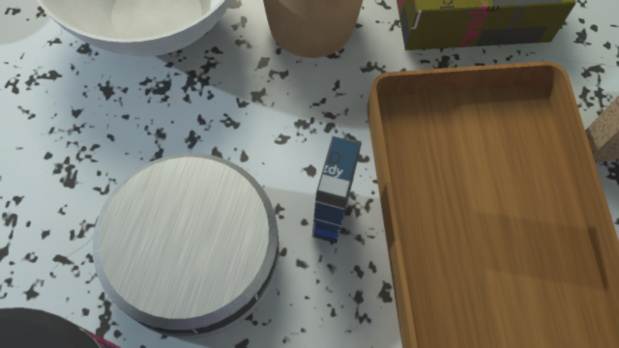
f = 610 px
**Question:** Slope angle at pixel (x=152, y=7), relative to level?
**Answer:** 0 deg

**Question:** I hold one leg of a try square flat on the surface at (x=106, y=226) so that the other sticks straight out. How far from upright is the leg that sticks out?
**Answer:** 1 deg

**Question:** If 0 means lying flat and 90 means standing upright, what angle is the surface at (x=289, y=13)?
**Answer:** 87 deg

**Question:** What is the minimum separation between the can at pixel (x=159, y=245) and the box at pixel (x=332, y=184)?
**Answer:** 1.7 centimetres

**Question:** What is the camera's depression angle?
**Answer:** 67 deg

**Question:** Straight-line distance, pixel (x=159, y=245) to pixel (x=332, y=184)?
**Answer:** 8.5 centimetres

